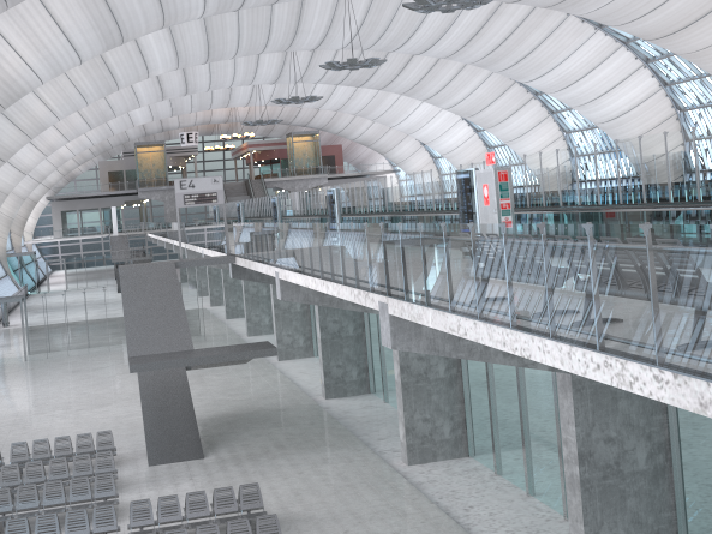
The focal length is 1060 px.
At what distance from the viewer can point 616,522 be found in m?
16.4

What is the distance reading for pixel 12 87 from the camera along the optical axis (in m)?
46.9

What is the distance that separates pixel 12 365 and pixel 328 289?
35601mm

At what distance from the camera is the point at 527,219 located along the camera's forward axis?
874 inches

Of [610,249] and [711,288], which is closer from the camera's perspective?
[711,288]

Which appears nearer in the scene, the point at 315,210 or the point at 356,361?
the point at 356,361

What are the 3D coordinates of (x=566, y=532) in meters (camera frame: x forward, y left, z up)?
(20.16, -3.92, -4.93)

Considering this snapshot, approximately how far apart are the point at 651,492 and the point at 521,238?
26.1 ft

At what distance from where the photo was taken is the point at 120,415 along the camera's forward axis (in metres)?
35.6

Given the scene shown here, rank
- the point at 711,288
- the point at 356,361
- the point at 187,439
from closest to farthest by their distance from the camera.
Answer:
the point at 711,288
the point at 187,439
the point at 356,361

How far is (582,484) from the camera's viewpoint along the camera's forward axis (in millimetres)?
16231

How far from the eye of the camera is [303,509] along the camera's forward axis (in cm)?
2290

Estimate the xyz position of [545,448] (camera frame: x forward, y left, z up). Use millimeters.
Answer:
(21633, -3820, -3633)

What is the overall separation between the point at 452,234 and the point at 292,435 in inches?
749

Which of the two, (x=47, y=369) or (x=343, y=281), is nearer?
(x=343, y=281)

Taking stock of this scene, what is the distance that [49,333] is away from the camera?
5253cm

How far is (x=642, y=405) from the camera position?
1641 centimetres

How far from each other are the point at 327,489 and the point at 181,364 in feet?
16.0

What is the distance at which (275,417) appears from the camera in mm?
33096

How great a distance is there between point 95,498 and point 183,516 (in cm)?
316

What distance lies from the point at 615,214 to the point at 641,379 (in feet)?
34.8

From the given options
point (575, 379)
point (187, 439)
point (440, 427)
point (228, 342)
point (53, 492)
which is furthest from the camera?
point (228, 342)

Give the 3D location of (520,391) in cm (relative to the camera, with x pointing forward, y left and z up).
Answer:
(2249, -345, -261)
